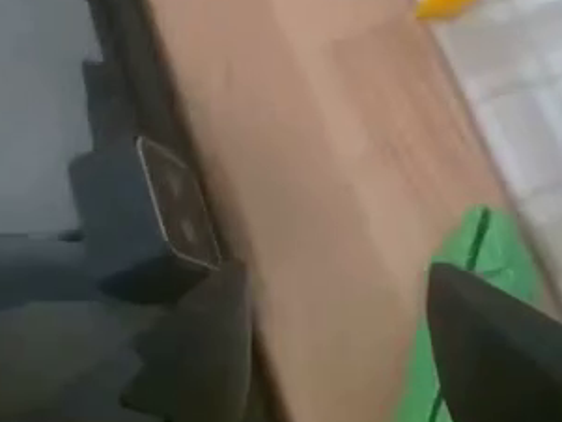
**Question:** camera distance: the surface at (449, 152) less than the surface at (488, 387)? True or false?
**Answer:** false

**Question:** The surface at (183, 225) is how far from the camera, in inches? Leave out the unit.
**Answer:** 7.7

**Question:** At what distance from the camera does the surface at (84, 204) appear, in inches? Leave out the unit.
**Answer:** 7.3

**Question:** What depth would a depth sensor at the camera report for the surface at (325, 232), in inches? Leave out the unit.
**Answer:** 9.0

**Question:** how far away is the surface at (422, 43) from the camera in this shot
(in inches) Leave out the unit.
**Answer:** 9.3

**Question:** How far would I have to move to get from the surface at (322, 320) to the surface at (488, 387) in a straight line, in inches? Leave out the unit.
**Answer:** 5.4

